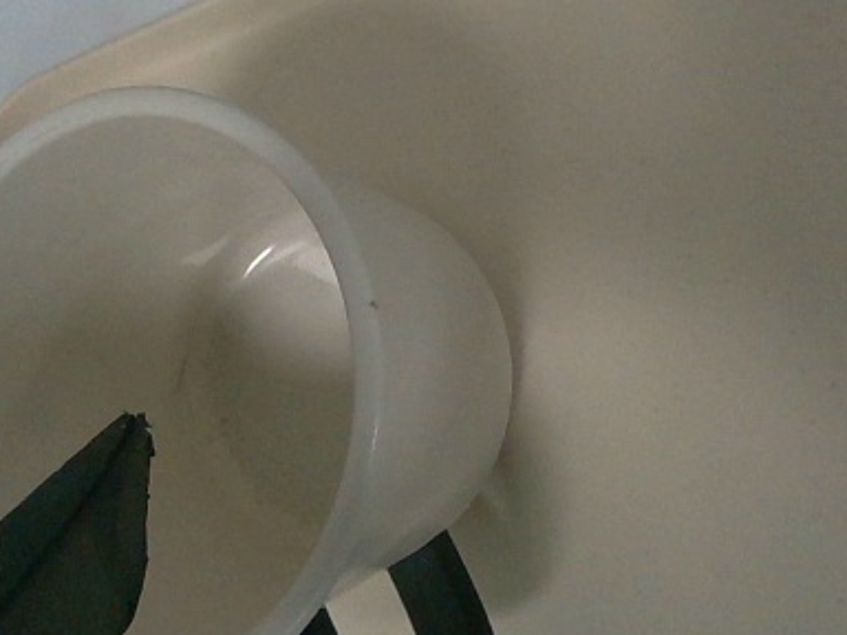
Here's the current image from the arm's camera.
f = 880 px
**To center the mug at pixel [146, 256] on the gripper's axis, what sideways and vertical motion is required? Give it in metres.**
0.068m left; 0.040m down

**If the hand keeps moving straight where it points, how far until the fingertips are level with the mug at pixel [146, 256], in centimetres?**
around 9.8cm

